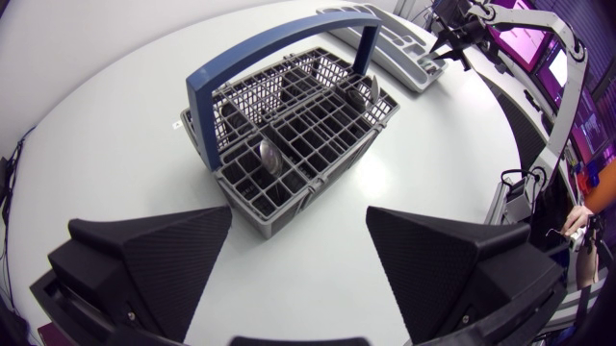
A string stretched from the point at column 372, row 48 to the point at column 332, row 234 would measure 243mm.
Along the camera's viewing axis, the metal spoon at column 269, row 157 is 166mm out.
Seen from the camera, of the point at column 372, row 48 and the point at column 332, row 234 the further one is the point at column 332, row 234.
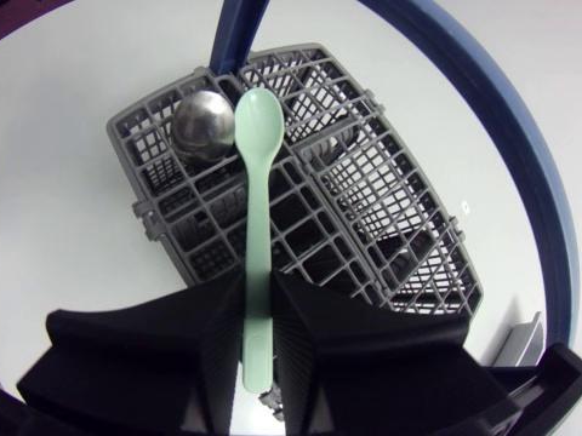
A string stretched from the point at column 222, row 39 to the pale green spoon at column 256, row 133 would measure 49mm.
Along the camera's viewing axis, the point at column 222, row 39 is 105mm out.
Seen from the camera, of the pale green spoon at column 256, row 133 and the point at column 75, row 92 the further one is the point at column 75, row 92.
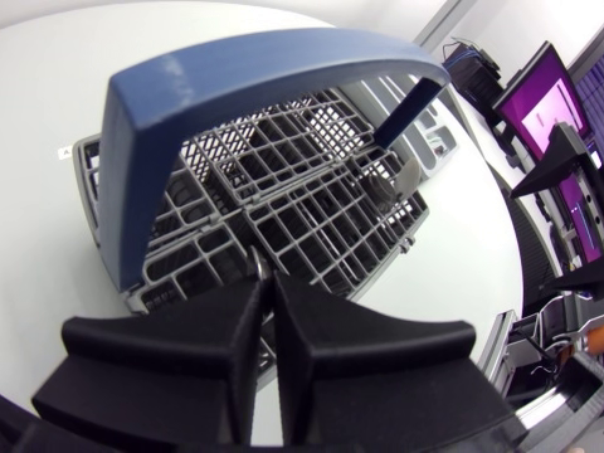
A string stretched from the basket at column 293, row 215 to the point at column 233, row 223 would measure 36mm.
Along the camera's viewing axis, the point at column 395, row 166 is 233mm out.
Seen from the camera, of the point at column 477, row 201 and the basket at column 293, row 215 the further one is the point at column 477, row 201.
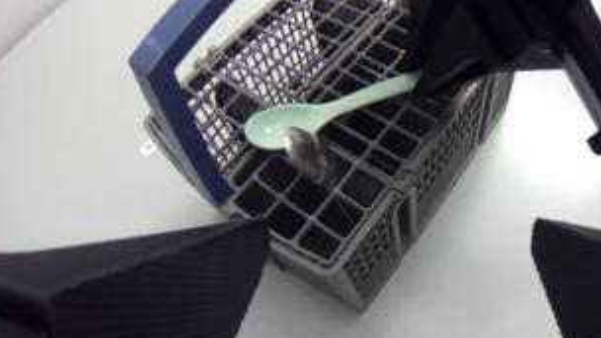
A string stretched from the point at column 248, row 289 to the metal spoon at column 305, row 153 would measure 92mm.
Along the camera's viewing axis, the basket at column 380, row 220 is 204mm out.
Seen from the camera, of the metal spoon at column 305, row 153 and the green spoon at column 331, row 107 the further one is the green spoon.
